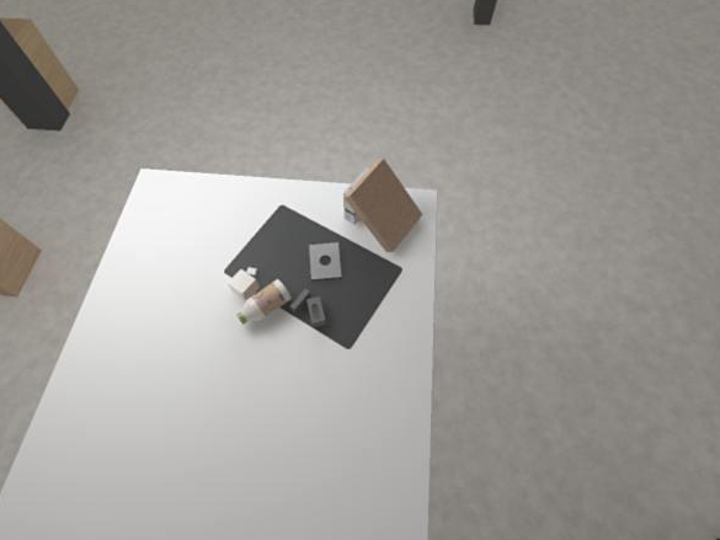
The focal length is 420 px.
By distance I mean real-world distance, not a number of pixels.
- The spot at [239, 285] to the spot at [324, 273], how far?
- 8.5 inches
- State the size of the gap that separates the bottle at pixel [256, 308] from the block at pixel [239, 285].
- 0.5 inches
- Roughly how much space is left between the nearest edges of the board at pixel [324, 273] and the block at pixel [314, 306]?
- 2.3 inches
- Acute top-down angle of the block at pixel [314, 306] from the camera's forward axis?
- 16°
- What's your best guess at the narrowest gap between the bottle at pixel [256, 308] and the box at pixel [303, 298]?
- 0.5 inches
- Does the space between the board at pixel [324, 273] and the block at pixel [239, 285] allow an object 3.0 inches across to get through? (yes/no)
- yes
